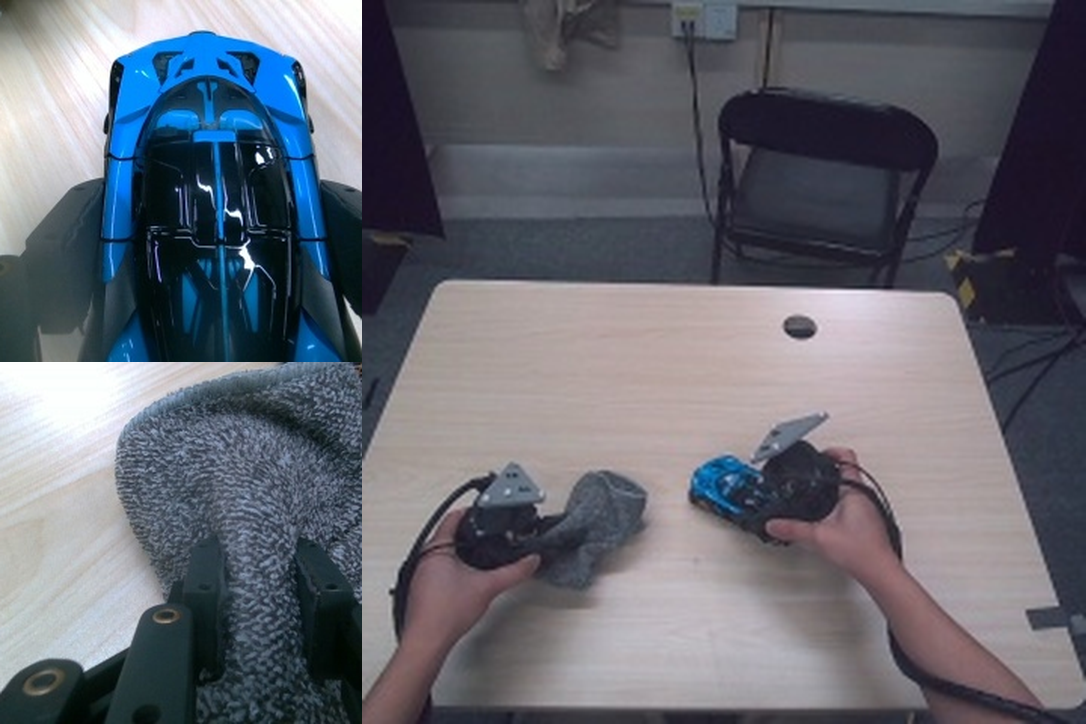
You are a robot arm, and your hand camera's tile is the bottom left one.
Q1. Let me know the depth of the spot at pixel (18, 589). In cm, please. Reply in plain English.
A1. The z-distance from the camera to the spot at pixel (18, 589) is 14.0 cm.

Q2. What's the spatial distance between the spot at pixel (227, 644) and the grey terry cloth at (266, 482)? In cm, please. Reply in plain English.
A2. The distance from the spot at pixel (227, 644) to the grey terry cloth at (266, 482) is 4.9 cm.

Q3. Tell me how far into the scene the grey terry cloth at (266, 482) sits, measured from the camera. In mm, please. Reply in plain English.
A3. Seen from the camera, the grey terry cloth at (266, 482) lies at a depth of 96 mm.

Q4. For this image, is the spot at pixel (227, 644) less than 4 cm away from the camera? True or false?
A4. False.

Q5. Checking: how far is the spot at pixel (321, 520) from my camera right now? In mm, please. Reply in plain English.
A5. Seen from the camera, the spot at pixel (321, 520) lies at a depth of 112 mm.

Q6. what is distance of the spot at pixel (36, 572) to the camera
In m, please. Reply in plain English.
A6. The spot at pixel (36, 572) is at a depth of 0.143 m.

